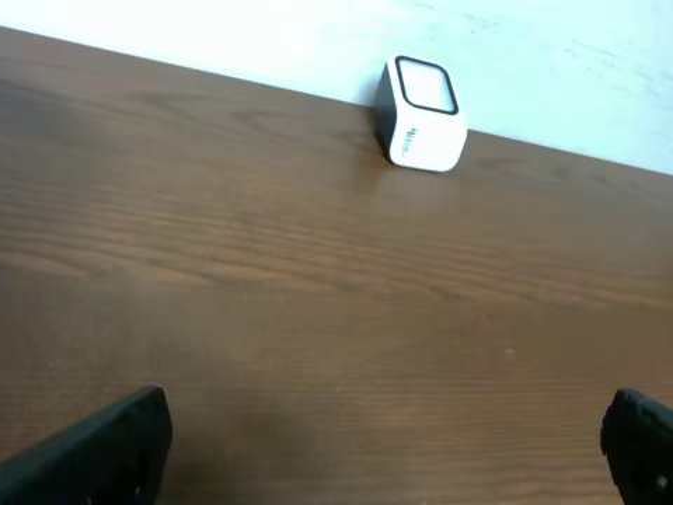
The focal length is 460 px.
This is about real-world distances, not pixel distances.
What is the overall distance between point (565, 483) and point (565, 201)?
0.40 m

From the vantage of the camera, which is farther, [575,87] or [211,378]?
[575,87]

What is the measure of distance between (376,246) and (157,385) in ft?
0.67

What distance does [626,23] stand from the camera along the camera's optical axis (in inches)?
22.94

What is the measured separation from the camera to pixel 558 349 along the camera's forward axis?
352mm

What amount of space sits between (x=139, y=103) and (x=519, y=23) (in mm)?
467

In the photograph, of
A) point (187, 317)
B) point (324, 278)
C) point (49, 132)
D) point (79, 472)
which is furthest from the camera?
point (49, 132)

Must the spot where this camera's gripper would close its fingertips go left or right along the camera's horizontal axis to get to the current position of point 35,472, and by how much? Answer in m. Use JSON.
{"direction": "left", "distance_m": 0.051}

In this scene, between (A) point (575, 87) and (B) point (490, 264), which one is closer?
(B) point (490, 264)

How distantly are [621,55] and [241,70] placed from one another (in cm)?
53.0

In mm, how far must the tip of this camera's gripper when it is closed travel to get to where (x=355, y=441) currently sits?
177

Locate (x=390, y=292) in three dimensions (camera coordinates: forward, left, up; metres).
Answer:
(0.355, -0.043, -0.031)

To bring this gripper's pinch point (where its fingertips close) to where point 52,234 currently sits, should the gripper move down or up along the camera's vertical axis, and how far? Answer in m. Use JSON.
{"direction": "up", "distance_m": 0.045}

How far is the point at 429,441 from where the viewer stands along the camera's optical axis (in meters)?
0.27

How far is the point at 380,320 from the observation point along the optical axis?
330mm

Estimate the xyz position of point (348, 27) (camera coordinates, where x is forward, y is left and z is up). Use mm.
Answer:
(550, -16, 272)

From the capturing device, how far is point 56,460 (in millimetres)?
70

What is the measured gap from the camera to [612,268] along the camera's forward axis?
471mm

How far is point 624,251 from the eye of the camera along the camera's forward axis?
507 millimetres

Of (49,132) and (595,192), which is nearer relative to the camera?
(49,132)

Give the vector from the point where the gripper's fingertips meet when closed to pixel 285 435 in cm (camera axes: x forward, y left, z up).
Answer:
(15.5, 3.6, -6.5)

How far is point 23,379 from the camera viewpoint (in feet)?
0.79

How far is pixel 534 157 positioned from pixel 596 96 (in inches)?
5.46

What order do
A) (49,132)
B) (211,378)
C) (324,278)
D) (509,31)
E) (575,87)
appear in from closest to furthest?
1. (211,378)
2. (324,278)
3. (49,132)
4. (509,31)
5. (575,87)

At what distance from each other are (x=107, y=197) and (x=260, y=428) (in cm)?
21.5

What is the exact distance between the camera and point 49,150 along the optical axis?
0.38 m

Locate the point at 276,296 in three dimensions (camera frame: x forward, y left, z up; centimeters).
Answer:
(32.3, 4.0, -3.1)
